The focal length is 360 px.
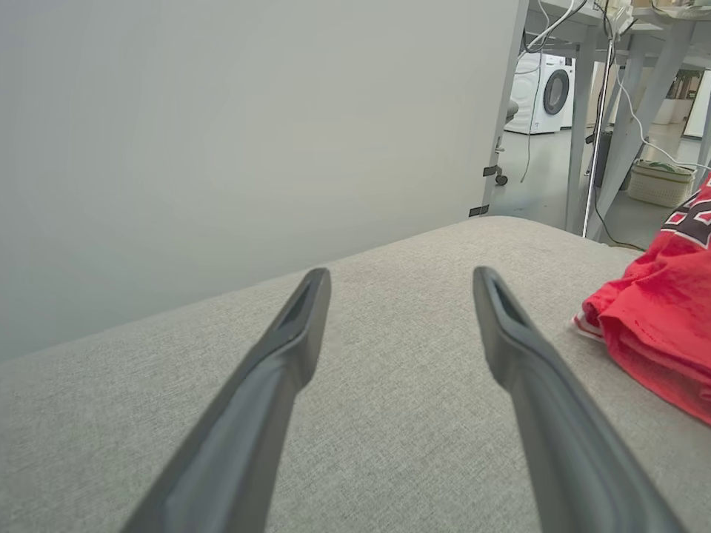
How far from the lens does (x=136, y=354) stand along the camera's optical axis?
291 millimetres

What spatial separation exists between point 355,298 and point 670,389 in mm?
268

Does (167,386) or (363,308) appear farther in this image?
(363,308)

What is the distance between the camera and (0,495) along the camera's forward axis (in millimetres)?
189

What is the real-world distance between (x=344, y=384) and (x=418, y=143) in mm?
530

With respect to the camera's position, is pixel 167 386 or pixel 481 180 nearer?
pixel 167 386

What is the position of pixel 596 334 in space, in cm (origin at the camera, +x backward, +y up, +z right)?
(-30.2, -6.1, 21.4)

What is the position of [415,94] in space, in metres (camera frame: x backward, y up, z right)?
(-0.616, 0.303, 0.106)

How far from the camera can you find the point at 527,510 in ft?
0.59

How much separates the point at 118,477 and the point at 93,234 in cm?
35.3

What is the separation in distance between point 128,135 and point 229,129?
11.8 centimetres

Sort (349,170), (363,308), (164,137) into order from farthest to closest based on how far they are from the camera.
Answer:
(349,170)
(164,137)
(363,308)

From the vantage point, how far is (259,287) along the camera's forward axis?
403 millimetres

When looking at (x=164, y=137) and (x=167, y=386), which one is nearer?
(x=167, y=386)

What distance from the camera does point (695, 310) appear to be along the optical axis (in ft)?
0.88

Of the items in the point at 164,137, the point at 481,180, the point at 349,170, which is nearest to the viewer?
the point at 164,137

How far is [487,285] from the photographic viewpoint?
9.4cm

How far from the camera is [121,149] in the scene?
43.7 cm

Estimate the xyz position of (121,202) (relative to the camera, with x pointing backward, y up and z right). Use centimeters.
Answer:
(-45.9, 7.9, -28.6)

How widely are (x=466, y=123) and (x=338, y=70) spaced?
0.988 feet

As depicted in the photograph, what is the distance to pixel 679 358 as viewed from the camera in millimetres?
241

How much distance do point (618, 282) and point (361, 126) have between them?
1.443 ft

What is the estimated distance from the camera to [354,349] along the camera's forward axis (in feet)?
0.94
